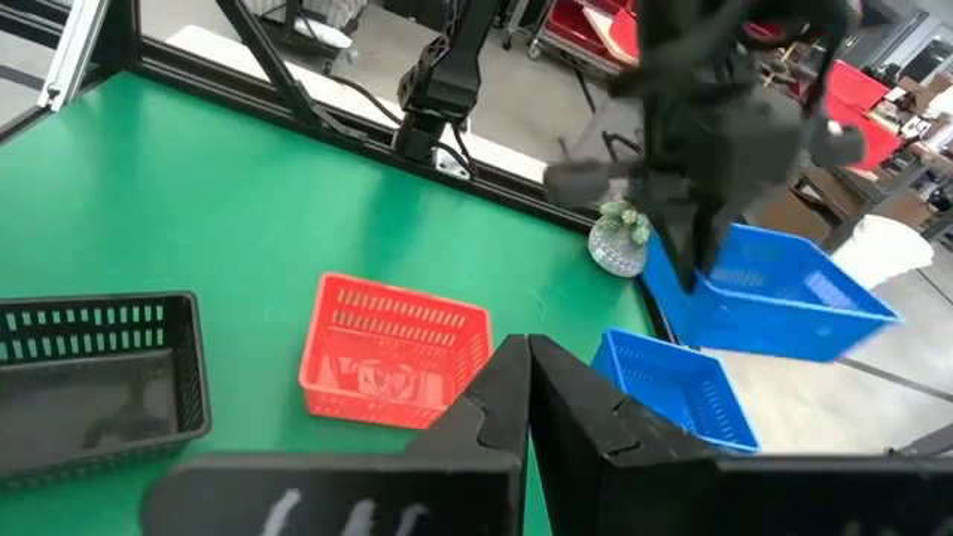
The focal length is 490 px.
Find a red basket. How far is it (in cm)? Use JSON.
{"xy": [398, 341], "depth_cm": 44.2}
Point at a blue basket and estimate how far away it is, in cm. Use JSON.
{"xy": [673, 378], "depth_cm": 54.7}
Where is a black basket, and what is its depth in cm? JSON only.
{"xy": [104, 389], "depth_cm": 31.9}
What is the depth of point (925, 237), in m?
3.04
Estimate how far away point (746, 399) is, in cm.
197.6
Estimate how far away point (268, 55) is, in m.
0.55
